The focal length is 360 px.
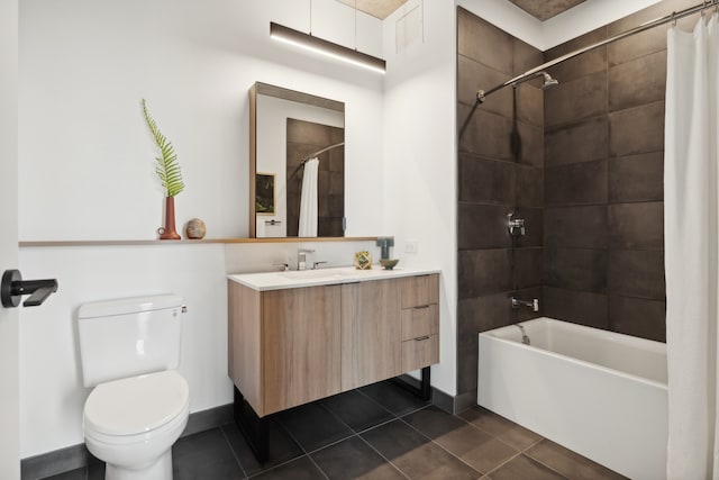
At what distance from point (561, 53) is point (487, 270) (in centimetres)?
179

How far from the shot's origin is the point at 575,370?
1948mm

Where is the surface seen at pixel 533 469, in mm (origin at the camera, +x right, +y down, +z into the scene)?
(868, 1147, 1819)

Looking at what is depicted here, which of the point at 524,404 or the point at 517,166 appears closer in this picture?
the point at 524,404

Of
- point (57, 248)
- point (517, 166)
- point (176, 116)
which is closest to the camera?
point (57, 248)

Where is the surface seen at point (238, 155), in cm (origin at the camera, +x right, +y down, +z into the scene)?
(-78, -54, 234)

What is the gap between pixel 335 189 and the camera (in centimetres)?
272

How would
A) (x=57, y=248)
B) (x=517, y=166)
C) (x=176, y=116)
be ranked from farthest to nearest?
(x=517, y=166) → (x=176, y=116) → (x=57, y=248)

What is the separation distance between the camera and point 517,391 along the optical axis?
2230mm

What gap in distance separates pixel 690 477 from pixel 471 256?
140 centimetres

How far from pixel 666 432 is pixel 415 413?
1.29 meters

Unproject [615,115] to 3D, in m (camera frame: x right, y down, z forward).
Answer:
(1.74, -0.85, 2.47)

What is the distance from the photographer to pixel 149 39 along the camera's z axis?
2055 millimetres

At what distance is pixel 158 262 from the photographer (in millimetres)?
2031

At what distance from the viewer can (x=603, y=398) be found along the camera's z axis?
6.02 feet

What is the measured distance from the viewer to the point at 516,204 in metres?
2.70

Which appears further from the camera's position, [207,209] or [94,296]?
[207,209]

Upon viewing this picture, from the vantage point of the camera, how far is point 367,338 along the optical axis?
2.14 meters

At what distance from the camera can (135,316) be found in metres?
1.84

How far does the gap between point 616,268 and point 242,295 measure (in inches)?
97.1

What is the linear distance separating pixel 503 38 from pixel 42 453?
12.0ft

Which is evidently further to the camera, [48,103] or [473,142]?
[473,142]

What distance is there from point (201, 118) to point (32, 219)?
100 cm
